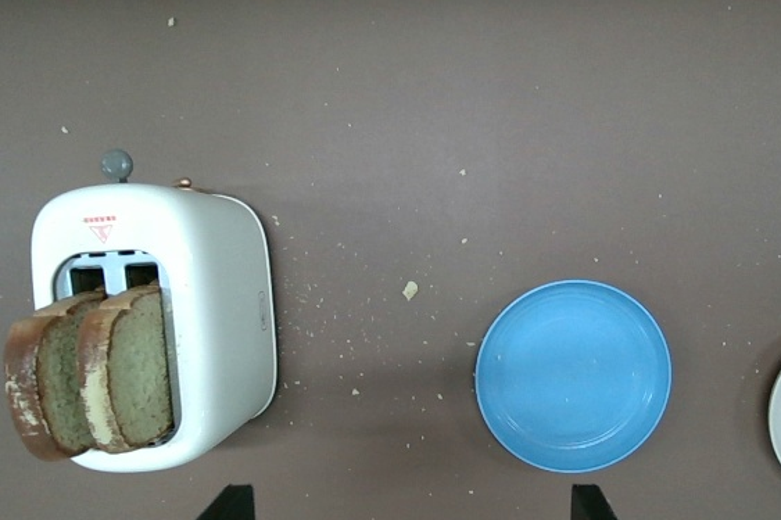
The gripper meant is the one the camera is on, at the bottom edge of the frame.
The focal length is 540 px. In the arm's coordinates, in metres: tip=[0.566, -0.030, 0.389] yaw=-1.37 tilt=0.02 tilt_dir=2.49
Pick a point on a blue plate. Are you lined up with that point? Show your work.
Blue plate: pixel (574, 369)
Going straight down, the gripper lands at: (445, 313)
Gap right in the picture ≈ 0.133 m
Gap up in the picture ≈ -0.062 m
Picture right, in the arm's axes = (cos(yaw), sin(yaw)) = (cos(-1.37), sin(-1.37)) = (0.199, -0.980)
Picture up, in the arm's axes = (-sin(yaw), cos(yaw)) = (0.980, 0.199)
Move = gap right × picture right + gap up × picture up = 0.133 × (0.199, -0.980) + (-0.062) × (0.980, 0.199) = (-0.034, -0.143) m
Target = tip + move = (0.566, -0.030) + (-0.034, -0.143) = (0.532, -0.173) m
Distance to move = √((-0.034)² + (-0.143)²) = 0.147 m
Lined up (within 0.02 m)? 0.147 ≥ 0.02, so no
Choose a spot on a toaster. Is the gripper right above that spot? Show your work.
Toaster: pixel (121, 235)
Going straight down, the gripper lands at: (445, 313)
Gap right in the picture ≈ -0.232 m
Gap up in the picture ≈ 0.086 m
Picture right, in the arm's axes = (cos(yaw), sin(yaw)) = (cos(-1.37), sin(-1.37)) = (0.199, -0.980)
Picture up, in the arm's axes = (-sin(yaw), cos(yaw)) = (0.980, 0.199)
Move = gap right × picture right + gap up × picture up = -0.232 × (0.199, -0.980) + 0.086 × (0.980, 0.199) = (0.038, 0.244) m
Target = tip + move = (0.566, -0.030) + (0.038, 0.244) = (0.604, 0.214) m
Distance to move = √(0.038² + 0.244²) = 0.247 m
Lined up (within 0.02 m)? 0.247 ≥ 0.02, so no
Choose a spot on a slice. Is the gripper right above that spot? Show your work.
Slice: pixel (42, 343)
Going straight down, the gripper lands at: (445, 313)
Gap right in the picture ≈ -0.248 m
Gap up in the picture ≈ 0.018 m (as if seen from straight overhead; perspective puts the point's pixel below the landing spot)
Picture right, in the arm's axes = (cos(yaw), sin(yaw)) = (cos(-1.37), sin(-1.37)) = (0.199, -0.980)
Picture up, in the arm's axes = (-sin(yaw), cos(yaw)) = (0.980, 0.199)
Move = gap right × picture right + gap up × picture up = -0.248 × (0.199, -0.980) + 0.018 × (0.980, 0.199) = (-0.032, 0.247) m
Target = tip + move = (0.566, -0.030) + (-0.032, 0.247) = (0.534, 0.217) m
Distance to move = √((-0.032)² + 0.247²) = 0.249 m
Lined up (within 0.02 m)? 0.249 ≥ 0.02, so no
